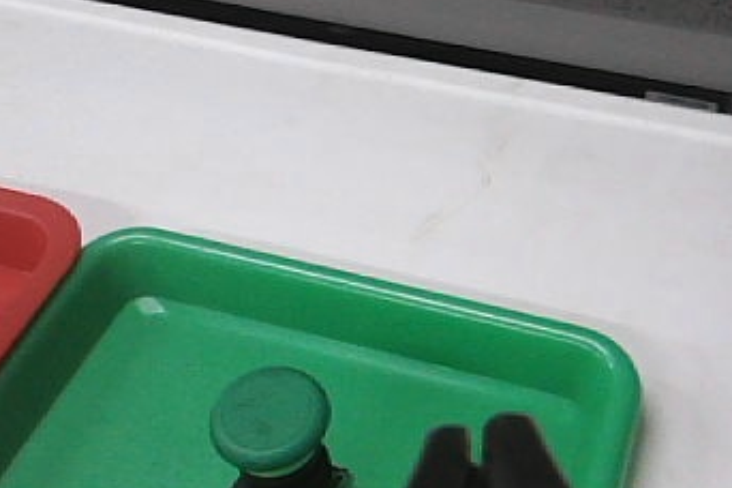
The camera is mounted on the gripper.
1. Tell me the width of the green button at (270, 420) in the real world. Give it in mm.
36 mm
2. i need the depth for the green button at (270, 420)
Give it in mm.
340 mm
